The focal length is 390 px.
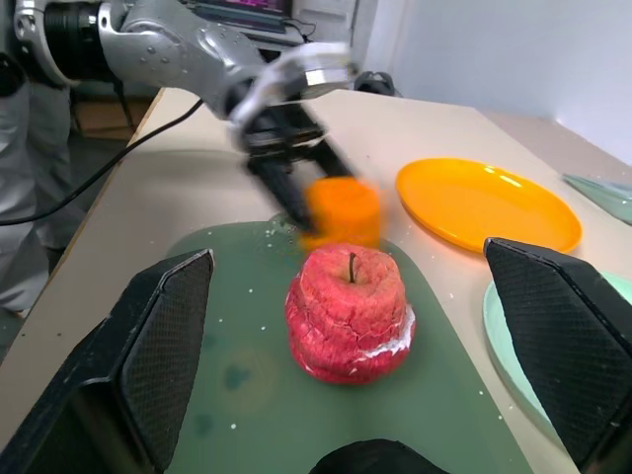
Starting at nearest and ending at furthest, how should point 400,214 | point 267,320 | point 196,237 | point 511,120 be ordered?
point 267,320 < point 196,237 < point 400,214 < point 511,120

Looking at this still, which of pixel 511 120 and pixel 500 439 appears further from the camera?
pixel 511 120

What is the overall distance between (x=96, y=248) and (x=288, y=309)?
0.176 metres

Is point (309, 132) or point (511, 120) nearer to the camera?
point (309, 132)

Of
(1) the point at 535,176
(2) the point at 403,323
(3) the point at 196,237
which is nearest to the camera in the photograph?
(2) the point at 403,323

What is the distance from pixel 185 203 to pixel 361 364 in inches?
9.23

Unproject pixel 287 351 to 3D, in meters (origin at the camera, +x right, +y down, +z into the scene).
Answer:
(-0.015, 0.072, 0.245)

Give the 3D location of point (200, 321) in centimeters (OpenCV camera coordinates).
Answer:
(-2.5, 1.9, 8.9)

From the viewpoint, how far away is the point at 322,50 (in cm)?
22.9

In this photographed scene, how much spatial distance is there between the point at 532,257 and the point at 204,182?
1.172 feet

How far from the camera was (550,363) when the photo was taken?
7.5 cm

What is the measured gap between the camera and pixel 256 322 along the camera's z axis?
10.15 inches

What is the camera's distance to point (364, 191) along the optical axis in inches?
11.44

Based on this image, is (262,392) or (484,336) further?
(484,336)

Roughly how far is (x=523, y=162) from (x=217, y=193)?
0.466m

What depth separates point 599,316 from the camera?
0.063m

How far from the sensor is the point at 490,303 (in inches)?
11.79

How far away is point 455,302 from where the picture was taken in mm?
305

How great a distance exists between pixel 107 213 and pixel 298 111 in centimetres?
18.7

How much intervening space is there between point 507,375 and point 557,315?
202 millimetres

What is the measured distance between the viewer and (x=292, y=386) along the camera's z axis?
0.742ft

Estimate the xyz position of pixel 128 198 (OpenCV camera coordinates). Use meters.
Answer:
(-0.167, -0.034, 0.355)

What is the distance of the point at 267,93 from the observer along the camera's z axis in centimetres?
26.9
